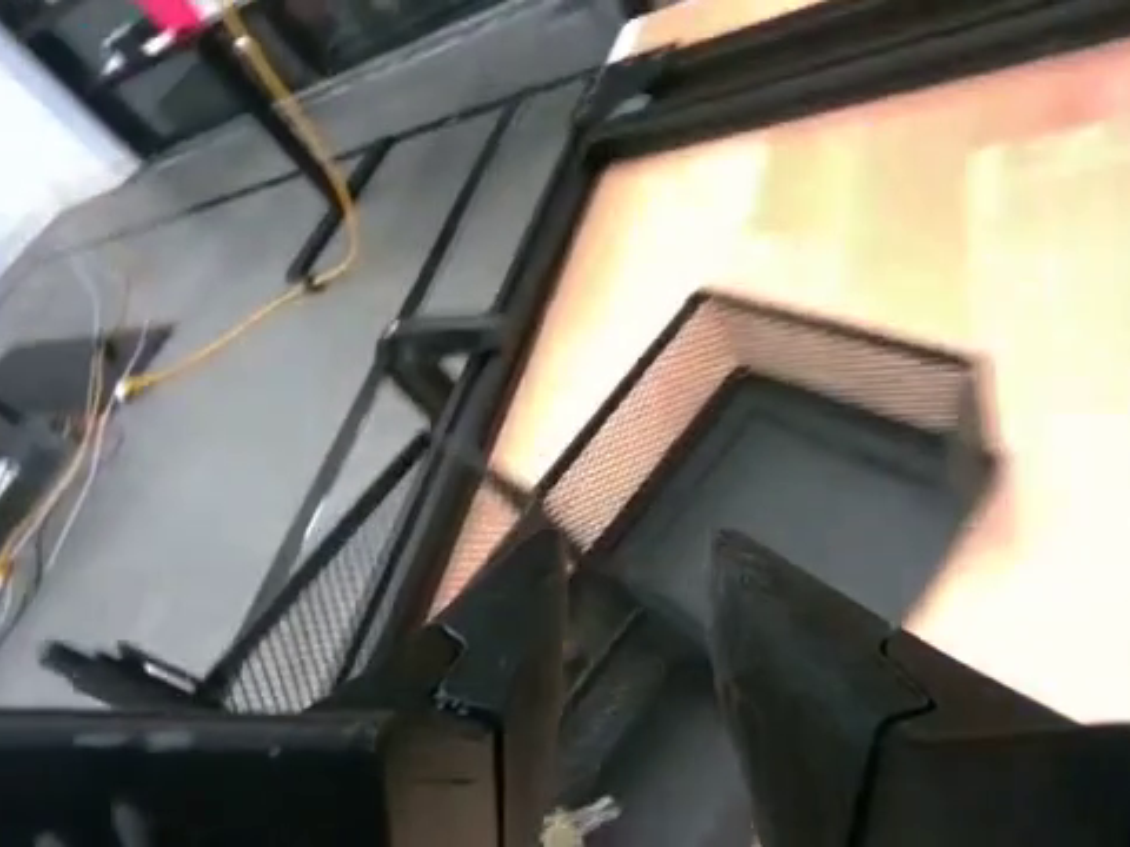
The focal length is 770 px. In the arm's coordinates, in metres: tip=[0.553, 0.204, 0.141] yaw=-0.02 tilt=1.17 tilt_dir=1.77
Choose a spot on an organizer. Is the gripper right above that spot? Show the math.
Organizer: pixel (799, 448)
Where the gripper would land: (852, 826)
Offset right in the image ≈ 0.014 m (as if seen from straight overhead; perspective puts the point's pixel left of the landing spot)
Offset up in the image ≈ 0.118 m
Image right, in the arm's axes = (cos(yaw), sin(yaw)) = (cos(-0.02), sin(-0.02)) = (1.000, -0.020)
Image up, in the arm's axes = (-sin(yaw), cos(yaw)) = (0.020, 1.000)
Move = offset right × image right + offset up × image up = 0.014 × (1.000, -0.020) + 0.118 × (0.020, 1.000) = (0.016, 0.118) m
Goal = tip + move = (0.553, 0.204) + (0.016, 0.118) = (0.569, 0.322) m
Distance to move = √(0.016² + 0.118²) = 0.119 m
Lined up (within 0.02 m)? 0.119 ≥ 0.02, so no
